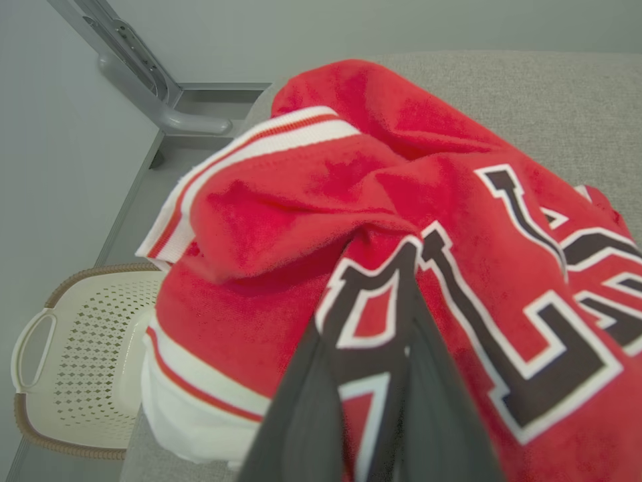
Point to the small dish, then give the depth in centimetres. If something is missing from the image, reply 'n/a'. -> n/a
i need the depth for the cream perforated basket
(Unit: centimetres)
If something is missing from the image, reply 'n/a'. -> 54.8 centimetres.
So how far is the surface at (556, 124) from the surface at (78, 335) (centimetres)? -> Around 69.1 centimetres, point to point.
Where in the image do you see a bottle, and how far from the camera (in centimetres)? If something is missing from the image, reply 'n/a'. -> n/a
